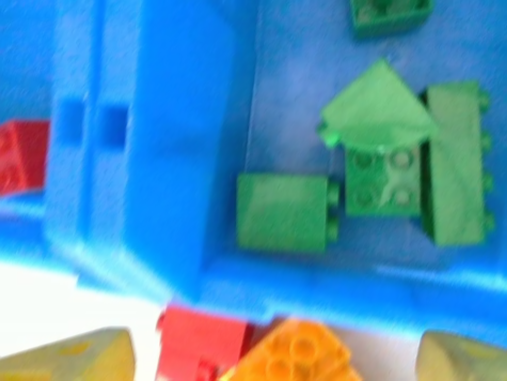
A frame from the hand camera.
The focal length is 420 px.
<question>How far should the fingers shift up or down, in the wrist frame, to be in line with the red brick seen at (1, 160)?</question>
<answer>0.3 cm up</answer>
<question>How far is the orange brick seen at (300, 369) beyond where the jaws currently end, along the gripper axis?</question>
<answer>7.0 cm</answer>
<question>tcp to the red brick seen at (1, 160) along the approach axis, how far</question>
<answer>10.8 cm</answer>
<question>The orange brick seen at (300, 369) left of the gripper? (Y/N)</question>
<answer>N</answer>
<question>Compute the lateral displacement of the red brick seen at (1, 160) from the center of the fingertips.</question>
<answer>12.6 cm left</answer>
